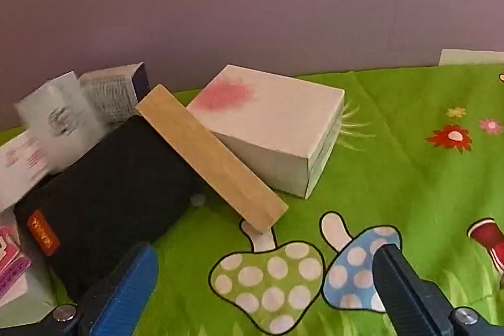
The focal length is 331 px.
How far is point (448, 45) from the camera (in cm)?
26.3
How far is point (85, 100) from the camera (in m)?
0.197
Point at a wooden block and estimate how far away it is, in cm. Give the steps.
Pixel: (211, 156)
Endpoints: (147, 96), (275, 224)
Apparent size = √((275 - 147)² + (224 - 96)²) = 181 px
True size ≈ 9.6 cm
Depth = focal length · true size / apparent size = 331 · 9.6 / 181 = 17.6 cm
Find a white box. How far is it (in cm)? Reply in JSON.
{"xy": [280, 129], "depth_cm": 18.1}
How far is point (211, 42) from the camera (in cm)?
24.1
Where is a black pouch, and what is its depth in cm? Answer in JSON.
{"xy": [109, 199], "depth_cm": 15.0}
